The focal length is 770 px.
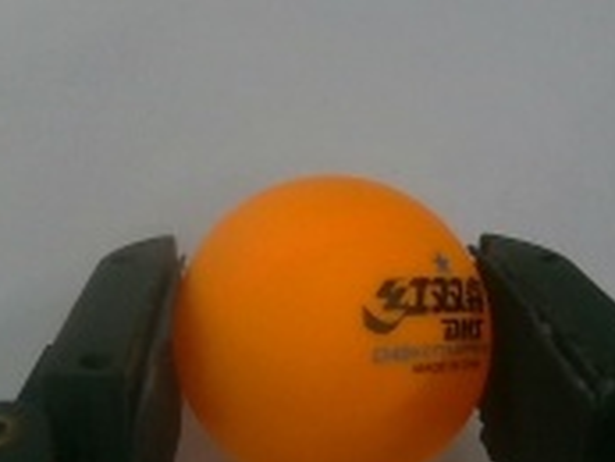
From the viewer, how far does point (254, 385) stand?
0.244 feet

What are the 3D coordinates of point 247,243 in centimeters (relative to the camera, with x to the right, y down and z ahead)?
(-0.6, 0.1, 7.8)

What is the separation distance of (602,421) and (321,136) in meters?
0.095

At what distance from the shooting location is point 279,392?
73 mm

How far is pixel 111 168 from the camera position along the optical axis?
0.140m

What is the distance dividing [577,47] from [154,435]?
0.481 ft

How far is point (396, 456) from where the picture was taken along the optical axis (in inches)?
3.01

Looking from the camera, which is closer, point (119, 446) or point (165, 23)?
point (119, 446)

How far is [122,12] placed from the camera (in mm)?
166

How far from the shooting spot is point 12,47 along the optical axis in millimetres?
154

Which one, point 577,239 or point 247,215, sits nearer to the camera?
point 247,215

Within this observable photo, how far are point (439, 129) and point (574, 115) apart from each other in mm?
32

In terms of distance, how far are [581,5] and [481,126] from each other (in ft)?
0.183

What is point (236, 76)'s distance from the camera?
16.0 centimetres

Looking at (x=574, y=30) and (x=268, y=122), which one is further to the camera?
(x=574, y=30)

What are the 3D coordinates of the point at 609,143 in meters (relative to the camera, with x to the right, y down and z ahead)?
(0.063, -0.018, 0.166)

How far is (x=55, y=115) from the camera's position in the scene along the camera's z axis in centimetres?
14.5

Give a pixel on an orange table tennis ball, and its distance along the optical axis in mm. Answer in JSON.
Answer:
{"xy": [328, 335], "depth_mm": 71}
